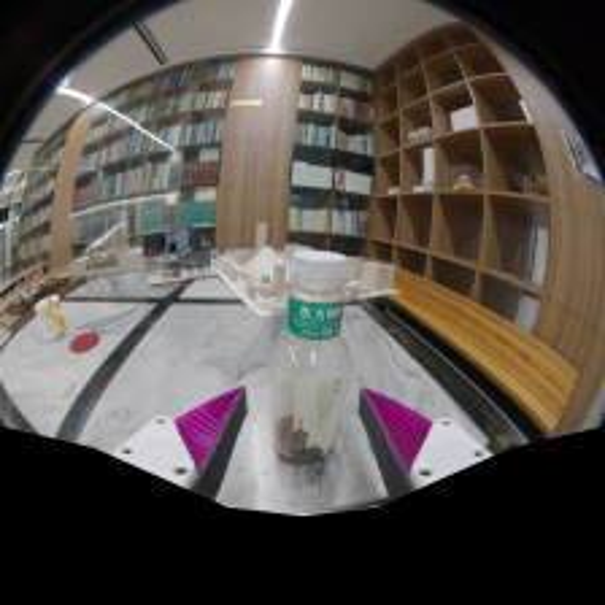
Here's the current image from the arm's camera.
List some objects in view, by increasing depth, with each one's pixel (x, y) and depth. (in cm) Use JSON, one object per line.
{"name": "clear plastic bottle", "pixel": [311, 363], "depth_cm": 16.4}
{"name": "wooden cube shelf", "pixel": [457, 217], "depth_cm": 153.4}
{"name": "wooden cube shelf", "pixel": [460, 279], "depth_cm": 171.0}
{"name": "wooden cube shelf", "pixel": [414, 214], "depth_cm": 201.4}
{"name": "bookshelf", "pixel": [333, 144], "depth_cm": 214.9}
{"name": "wooden cube shelf", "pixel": [411, 260], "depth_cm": 218.5}
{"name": "wooden cube shelf", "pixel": [384, 209], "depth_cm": 246.5}

